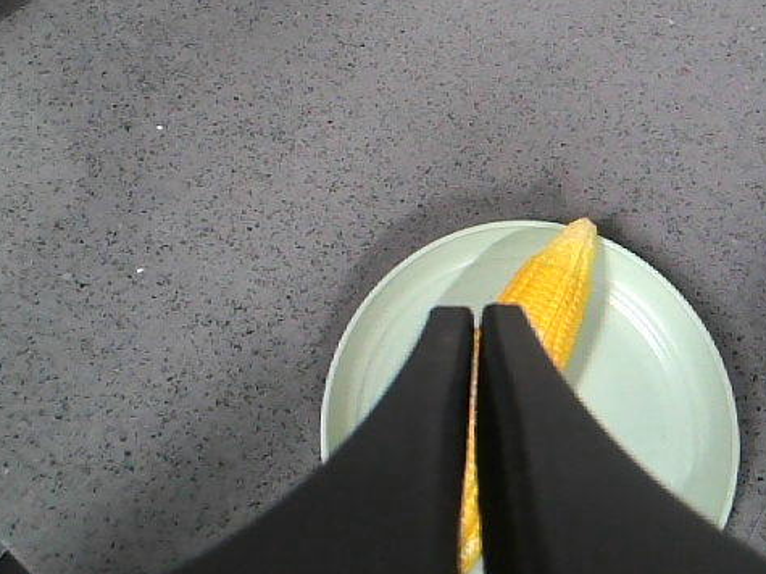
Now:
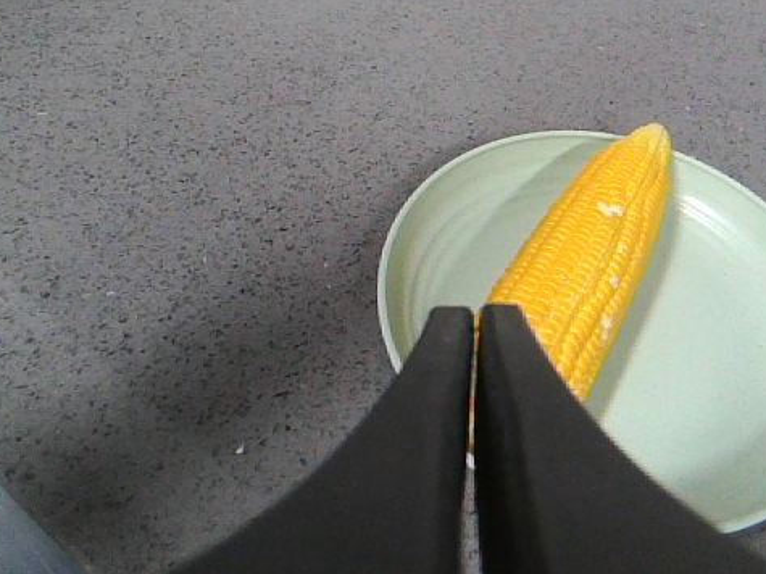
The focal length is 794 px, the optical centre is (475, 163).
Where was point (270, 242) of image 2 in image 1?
[238, 347]
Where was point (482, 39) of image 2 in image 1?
[439, 70]
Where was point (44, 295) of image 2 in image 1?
[58, 419]
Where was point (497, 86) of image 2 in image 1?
[450, 134]
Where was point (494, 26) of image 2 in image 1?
[451, 50]
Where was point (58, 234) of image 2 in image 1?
[62, 353]
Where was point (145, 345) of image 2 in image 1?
[143, 463]
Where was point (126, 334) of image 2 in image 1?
[127, 452]
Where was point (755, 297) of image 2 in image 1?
[664, 388]
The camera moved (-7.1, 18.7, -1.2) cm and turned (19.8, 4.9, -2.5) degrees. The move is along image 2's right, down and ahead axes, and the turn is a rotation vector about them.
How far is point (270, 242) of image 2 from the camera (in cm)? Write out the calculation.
Match in image 1: (238, 347)
Lens distortion: small
Corrected for the turn = (238, 347) rotated by (-19.8, -4.9, 2.5) degrees = (100, 673)
Disparity in y = 673 - 242 = 431 px
Pixels from centre = 673 - 163 = 510 px
Depth = (focal length * move down - pixels from centre * move ahead) / disparity = (794 * 18.7 - 510 * (-1.2)) / 431 = (14847.8 - (-612)) / 431 = 15459.8 / 431 = 35.9 cm
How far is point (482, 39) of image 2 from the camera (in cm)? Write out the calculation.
Match in image 1: (439, 70)
Lens distortion: small
Corrected for the turn = (439, 70) rotated by (-19.8, -4.9, 2.5) degrees = (367, 345)
Disparity in y = 345 - 39 = 306 px
Pixels from centre = 345 - 163 = 182 px
Depth = (focal length * move down - pixels from centre * move ahead) / disparity = (794 * 18.7 - 182 * (-1.2)) / 306 = (14847.8 - (-218.4)) / 306 = 15066.2 / 306 = 49.2 cm
